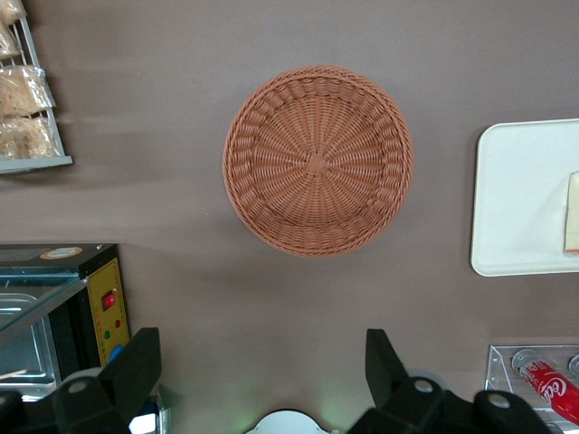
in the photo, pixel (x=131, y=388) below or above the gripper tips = below
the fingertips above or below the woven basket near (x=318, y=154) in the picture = below
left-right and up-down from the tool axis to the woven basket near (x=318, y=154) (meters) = right: 0.059 and up: 0.093
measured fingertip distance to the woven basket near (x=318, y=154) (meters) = 0.449
